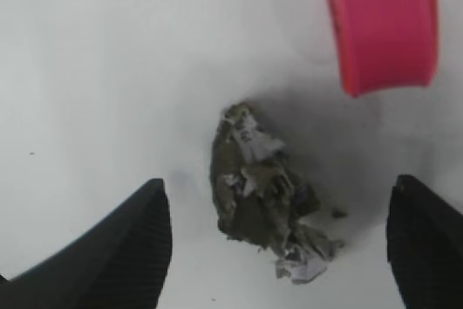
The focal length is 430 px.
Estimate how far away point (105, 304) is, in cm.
7.8
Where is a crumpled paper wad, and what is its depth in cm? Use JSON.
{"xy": [261, 190], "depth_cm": 10.9}
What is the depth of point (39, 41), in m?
0.123
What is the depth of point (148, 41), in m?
0.119
